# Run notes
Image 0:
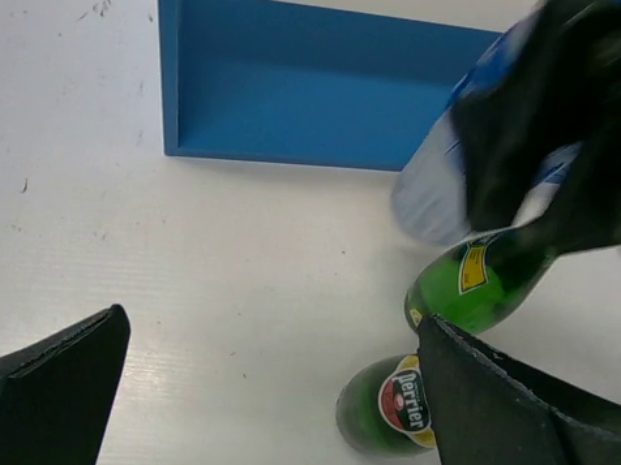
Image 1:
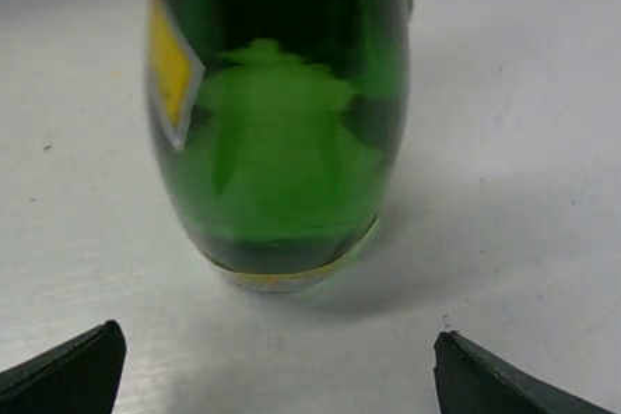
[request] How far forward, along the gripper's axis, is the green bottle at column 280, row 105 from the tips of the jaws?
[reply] 8 mm.
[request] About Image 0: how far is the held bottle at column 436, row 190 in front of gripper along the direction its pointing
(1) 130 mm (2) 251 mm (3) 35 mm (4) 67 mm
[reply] 1
